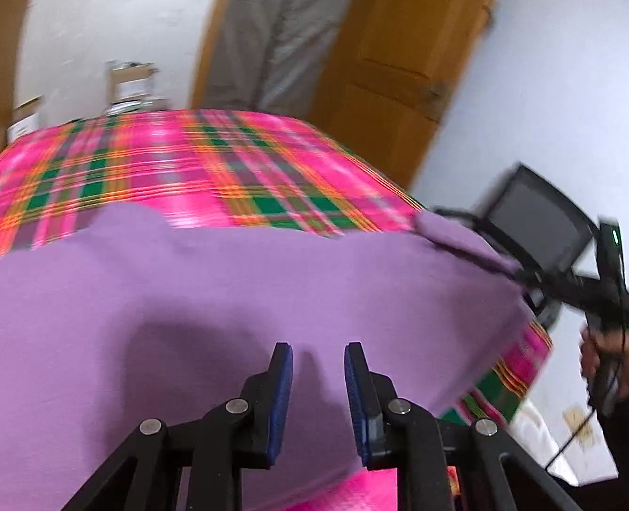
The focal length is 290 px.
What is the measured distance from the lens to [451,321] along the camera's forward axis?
21.7cm

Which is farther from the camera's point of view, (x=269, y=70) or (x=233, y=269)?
(x=269, y=70)

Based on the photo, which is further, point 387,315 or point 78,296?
point 387,315

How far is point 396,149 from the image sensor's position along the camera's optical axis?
1.177 metres

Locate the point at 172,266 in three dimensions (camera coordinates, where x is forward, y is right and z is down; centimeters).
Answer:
(17.9, -9.6, 0.6)

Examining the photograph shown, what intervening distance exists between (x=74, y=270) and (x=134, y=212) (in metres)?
0.072

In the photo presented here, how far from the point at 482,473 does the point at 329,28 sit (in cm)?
209.9

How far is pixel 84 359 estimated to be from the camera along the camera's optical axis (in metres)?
0.109

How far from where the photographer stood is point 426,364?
0.588ft

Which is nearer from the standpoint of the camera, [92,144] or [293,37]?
[92,144]

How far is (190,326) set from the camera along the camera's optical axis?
151 mm

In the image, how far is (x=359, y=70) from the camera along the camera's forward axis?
4.374ft

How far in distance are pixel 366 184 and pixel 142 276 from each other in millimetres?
368

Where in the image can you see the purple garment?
[230, 322]

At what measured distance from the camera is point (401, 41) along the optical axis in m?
1.034

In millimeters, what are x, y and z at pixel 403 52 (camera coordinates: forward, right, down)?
(1041, 400, -945)

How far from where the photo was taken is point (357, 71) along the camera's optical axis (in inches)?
52.79

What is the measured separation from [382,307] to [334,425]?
101 millimetres
